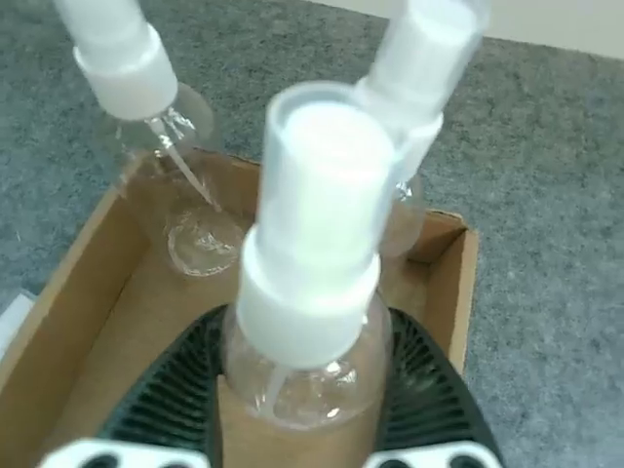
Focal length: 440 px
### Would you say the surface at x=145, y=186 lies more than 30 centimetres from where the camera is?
no

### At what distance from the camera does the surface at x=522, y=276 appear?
The surface at x=522, y=276 has a depth from the camera of 21.7 centimetres.

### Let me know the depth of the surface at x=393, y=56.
In this image, the depth of the surface at x=393, y=56 is roughly 9.2 centimetres.

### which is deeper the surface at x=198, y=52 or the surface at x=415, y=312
Of the two, the surface at x=198, y=52 and the surface at x=415, y=312, the farther is the surface at x=198, y=52.

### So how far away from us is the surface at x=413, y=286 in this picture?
The surface at x=413, y=286 sits 21.0 centimetres from the camera.

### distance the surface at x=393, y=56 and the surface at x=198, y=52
The distance separating the surface at x=393, y=56 and the surface at x=198, y=52 is roughly 22.4 centimetres.

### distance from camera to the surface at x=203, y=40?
The z-distance from the camera to the surface at x=203, y=40 is 28.6 centimetres.

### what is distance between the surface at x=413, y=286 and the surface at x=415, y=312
The surface at x=413, y=286 and the surface at x=415, y=312 are 1.3 centimetres apart.

